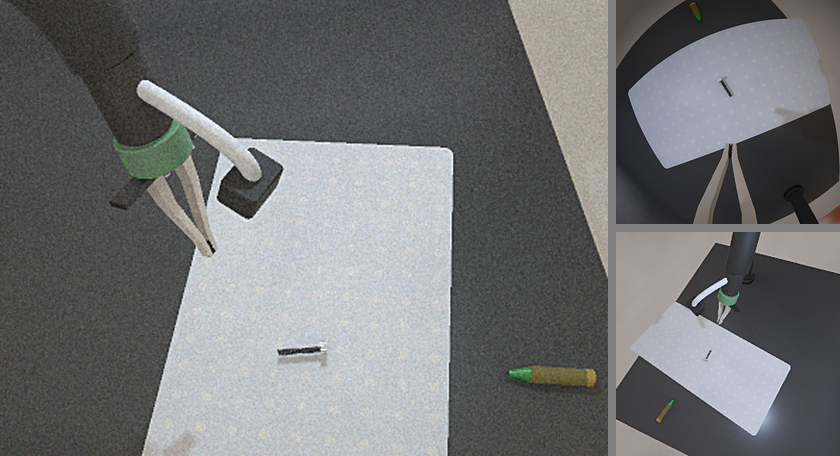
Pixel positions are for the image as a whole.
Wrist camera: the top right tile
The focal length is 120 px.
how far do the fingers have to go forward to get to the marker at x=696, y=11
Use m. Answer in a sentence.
To be level with the marker at x=696, y=11, the gripper must still advance 0.22 metres.
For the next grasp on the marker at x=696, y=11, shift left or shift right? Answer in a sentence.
The side of the gripper that the marker at x=696, y=11 is on is the left.
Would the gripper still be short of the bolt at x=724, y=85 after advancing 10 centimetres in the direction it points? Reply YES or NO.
YES
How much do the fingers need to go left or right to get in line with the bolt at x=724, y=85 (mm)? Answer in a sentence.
The left/right displacement of the bolt at x=724, y=85 relative to the tool tip is 26 millimetres left.
